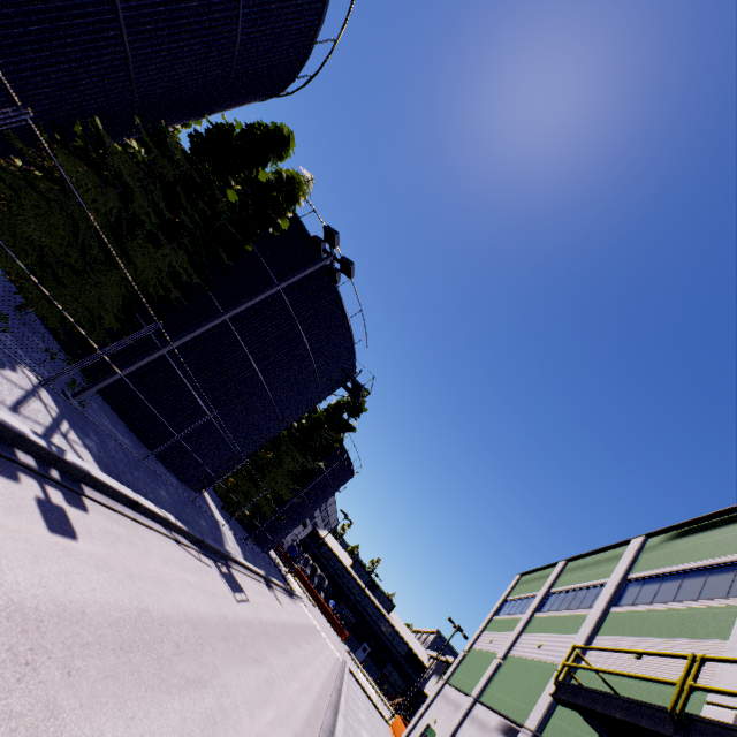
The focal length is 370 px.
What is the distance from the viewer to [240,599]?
13.7 metres

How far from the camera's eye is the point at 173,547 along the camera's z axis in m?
10.5

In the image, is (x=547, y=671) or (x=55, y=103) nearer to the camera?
(x=55, y=103)

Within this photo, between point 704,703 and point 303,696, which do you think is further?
point 303,696

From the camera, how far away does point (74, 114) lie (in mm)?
9781

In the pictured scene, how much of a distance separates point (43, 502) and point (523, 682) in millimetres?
21412

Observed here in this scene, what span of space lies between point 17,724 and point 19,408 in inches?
272

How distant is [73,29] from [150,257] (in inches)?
263

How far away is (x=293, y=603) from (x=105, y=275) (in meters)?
28.5

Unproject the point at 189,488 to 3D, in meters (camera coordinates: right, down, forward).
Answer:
(-9.85, 6.62, 20.27)

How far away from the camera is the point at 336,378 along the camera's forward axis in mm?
24422

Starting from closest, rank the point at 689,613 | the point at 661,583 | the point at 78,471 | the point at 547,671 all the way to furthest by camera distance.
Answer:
1. the point at 78,471
2. the point at 689,613
3. the point at 661,583
4. the point at 547,671

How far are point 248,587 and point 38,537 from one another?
1404 centimetres

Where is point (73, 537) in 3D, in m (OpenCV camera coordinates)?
(-4.76, 2.72, 5.93)

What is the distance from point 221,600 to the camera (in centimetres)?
1134

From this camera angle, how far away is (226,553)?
15.9 meters

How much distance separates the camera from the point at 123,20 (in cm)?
837

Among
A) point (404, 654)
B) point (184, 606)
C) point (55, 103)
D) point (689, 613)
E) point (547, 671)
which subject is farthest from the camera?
point (404, 654)

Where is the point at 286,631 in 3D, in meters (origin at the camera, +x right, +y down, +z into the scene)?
(-4.03, 12.89, 18.05)

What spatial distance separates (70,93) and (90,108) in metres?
0.76

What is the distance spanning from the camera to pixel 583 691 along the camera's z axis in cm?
764

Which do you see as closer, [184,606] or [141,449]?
[184,606]

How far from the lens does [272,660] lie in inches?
471
